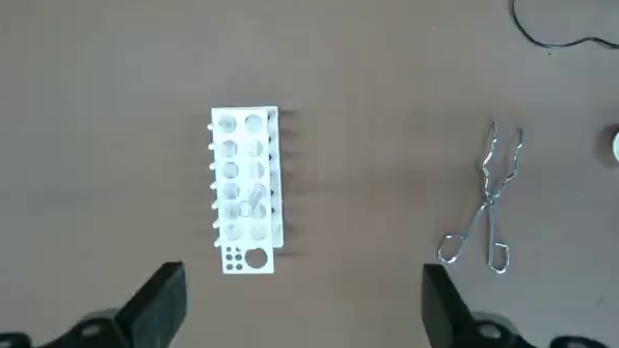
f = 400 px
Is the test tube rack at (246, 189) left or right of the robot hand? left
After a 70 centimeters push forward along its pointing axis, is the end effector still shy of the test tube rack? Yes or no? no
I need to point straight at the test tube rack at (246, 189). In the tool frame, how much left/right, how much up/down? left: 10.5 centimeters; down: 6.3 centimeters
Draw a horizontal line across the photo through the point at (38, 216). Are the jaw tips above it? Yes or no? no
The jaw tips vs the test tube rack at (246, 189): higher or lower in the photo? lower
